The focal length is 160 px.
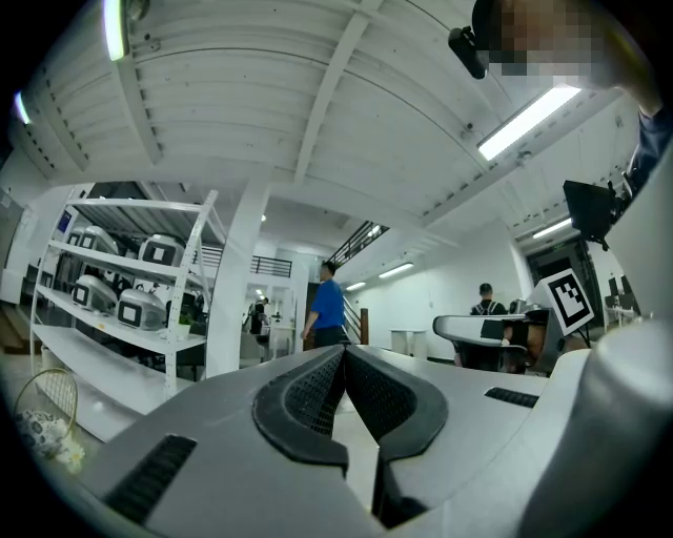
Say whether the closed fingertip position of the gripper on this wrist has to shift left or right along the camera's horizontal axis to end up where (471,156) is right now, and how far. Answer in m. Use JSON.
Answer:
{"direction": "right", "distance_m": 1.462}

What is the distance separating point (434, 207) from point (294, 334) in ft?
11.815

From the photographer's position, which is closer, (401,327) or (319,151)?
(319,151)

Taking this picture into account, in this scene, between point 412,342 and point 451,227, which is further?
point 412,342

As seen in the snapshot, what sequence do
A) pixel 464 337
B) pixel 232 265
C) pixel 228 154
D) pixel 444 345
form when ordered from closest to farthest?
pixel 464 337, pixel 232 265, pixel 228 154, pixel 444 345

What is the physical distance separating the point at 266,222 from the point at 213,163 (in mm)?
5190

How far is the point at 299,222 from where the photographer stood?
6.714 m

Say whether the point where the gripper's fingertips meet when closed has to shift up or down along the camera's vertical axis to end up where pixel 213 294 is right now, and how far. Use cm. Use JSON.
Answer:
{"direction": "down", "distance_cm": 14.7}

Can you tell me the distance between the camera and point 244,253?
4.144 feet

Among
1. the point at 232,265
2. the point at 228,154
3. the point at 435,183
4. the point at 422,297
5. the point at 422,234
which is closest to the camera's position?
the point at 232,265

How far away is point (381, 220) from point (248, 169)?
1.803 m

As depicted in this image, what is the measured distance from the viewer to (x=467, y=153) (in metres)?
1.242

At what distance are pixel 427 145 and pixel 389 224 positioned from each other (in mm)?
1168

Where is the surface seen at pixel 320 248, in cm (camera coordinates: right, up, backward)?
(-102.1, 104.9, -803.4)

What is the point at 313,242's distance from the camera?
7.281 m

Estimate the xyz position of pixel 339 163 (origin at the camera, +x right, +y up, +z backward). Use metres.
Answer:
(-0.012, 1.181, -1.585)

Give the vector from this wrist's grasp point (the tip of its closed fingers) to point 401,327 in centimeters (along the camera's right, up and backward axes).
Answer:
(164.5, -153.6, -391.8)

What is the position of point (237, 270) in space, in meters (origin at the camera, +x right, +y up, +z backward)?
(-0.862, -0.013, -1.197)

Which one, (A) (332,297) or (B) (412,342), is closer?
(A) (332,297)

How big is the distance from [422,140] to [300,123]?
3.898 feet

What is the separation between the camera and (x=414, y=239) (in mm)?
2657

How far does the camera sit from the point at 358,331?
156.87 inches

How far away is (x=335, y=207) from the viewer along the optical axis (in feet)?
6.304

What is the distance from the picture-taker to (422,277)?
366.9cm

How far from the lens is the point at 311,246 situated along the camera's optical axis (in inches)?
308.83

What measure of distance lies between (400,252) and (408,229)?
1150 mm

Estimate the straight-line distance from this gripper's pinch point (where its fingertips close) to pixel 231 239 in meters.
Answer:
1.496
